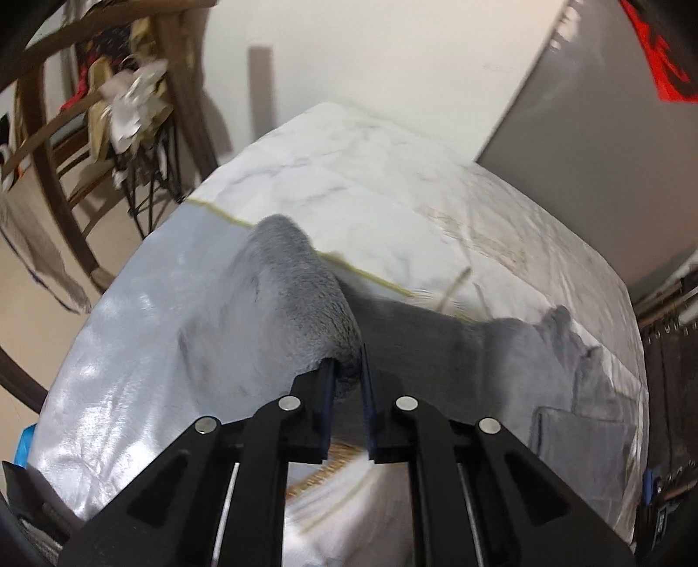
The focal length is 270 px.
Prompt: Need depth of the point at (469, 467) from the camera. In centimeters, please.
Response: It's about 5.7 centimeters away.

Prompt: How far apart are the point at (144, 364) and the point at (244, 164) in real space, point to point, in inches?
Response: It comes to 10.4 inches.

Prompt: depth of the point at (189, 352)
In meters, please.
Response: Roughly 0.177 meters from the viewpoint.

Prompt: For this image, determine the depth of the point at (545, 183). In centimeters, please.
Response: I'd estimate 46.8 centimeters.

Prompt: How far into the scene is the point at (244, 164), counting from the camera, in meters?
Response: Estimated at 0.305 meters.

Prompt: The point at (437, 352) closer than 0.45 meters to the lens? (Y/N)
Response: Y

